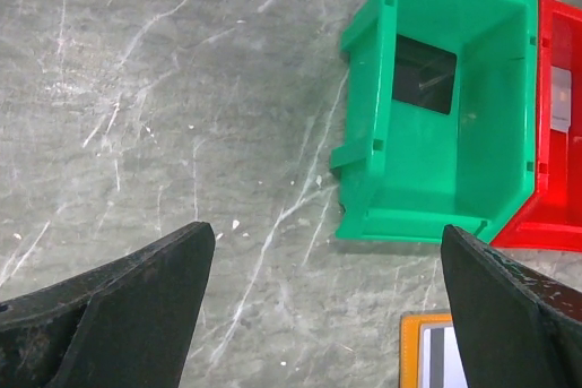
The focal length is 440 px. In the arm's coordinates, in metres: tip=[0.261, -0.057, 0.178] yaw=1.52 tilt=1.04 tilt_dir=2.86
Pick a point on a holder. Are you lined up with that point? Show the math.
Holder: at (411, 384)
Where the gripper would land, going straight down: (259, 236)
Error right in the picture ~ 0.118 m
Error up in the picture ~ -0.110 m
Picture right, in the arm's axes = (cos(yaw), sin(yaw)) = (cos(1.52), sin(1.52)) = (0.051, 0.999)
Picture up, in the arm's axes = (-sin(yaw), cos(yaw)) = (-0.999, 0.051)
Move = error right * picture right + error up * picture up = 0.118 * (0.051, 0.999) + (-0.110) * (-0.999, 0.051) = (0.116, 0.112) m
Goal = tip + move = (0.261, -0.057) + (0.116, 0.112) = (0.377, 0.055) m
Length of the move = sqrt(0.116**2 + 0.112**2) = 0.161 m
Lined up (within 0.02 m)? 0.161 >= 0.02, so no
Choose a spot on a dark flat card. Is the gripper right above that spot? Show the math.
Dark flat card: at (424, 76)
Where the gripper would land, going straight down: (259, 236)
Error right in the picture ~ 0.128 m
Error up in the picture ~ 0.130 m
Picture right, in the arm's axes = (cos(yaw), sin(yaw)) = (cos(1.52), sin(1.52)) = (0.051, 0.999)
Picture up, in the arm's axes = (-sin(yaw), cos(yaw)) = (-0.999, 0.051)
Move = error right * picture right + error up * picture up = 0.128 * (0.051, 0.999) + 0.130 * (-0.999, 0.051) = (-0.123, 0.135) m
Goal = tip + move = (0.261, -0.057) + (-0.123, 0.135) = (0.138, 0.078) m
Length of the move = sqrt((-0.123)**2 + 0.135**2) = 0.183 m
Lined up (within 0.02 m)? 0.183 >= 0.02, so no
